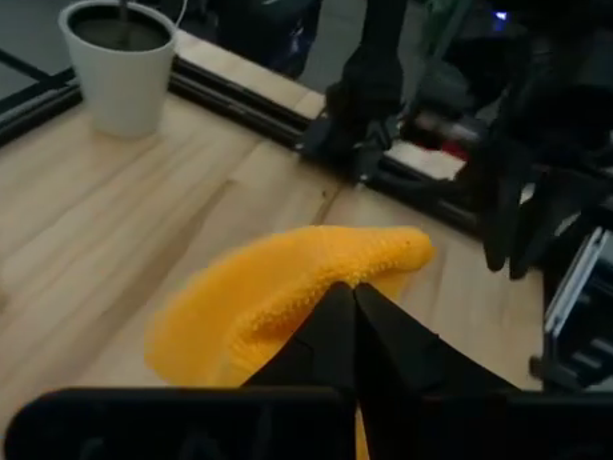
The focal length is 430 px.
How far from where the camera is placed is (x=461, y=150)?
0.309 metres

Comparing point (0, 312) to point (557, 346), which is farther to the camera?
point (557, 346)

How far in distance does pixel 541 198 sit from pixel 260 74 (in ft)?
2.143

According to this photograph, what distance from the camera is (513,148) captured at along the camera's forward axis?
10.92 inches

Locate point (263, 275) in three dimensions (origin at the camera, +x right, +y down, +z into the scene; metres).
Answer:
(-0.013, 0.014, 0.135)

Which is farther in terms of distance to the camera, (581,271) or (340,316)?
(581,271)

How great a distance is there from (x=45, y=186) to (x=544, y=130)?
0.537 m

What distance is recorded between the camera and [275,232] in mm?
573

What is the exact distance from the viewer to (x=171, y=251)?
513 millimetres

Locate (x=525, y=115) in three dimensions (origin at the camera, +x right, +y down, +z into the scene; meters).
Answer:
(0.140, -0.073, 0.270)

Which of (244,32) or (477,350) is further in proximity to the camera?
(244,32)

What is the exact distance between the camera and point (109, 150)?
60.2 cm

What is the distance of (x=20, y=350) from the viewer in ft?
1.302

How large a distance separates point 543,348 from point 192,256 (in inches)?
18.10

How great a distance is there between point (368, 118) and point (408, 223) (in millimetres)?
170

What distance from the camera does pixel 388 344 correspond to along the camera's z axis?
7.3 cm

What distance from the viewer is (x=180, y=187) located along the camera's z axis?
0.587 m

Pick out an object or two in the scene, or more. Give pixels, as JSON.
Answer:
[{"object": "orange towel", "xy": [313, 287]}]
